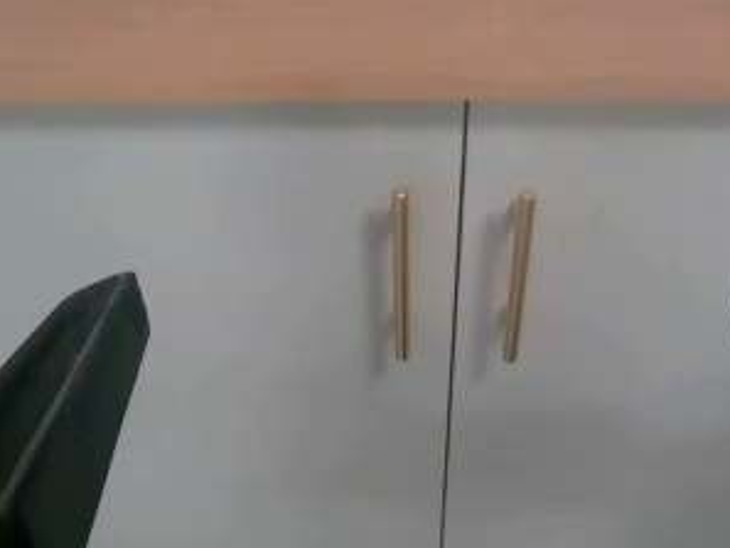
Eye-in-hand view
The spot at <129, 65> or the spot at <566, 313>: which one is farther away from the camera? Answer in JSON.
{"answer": "spot at <566, 313>"}
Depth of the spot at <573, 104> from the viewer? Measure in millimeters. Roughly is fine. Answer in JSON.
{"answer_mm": 476}
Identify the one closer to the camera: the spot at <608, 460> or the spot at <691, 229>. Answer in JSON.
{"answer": "spot at <691, 229>"}
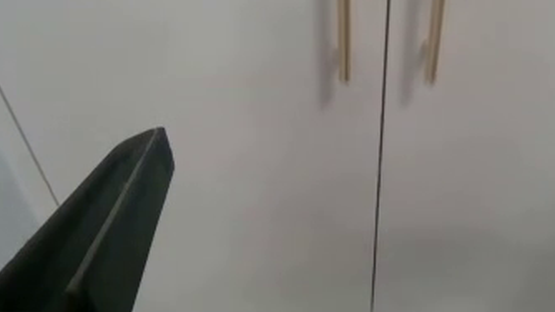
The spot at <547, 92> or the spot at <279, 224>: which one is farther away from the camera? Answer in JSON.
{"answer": "spot at <279, 224>"}
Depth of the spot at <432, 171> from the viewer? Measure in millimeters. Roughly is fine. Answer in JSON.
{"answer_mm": 593}
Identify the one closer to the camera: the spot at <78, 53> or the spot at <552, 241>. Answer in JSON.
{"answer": "spot at <78, 53>"}
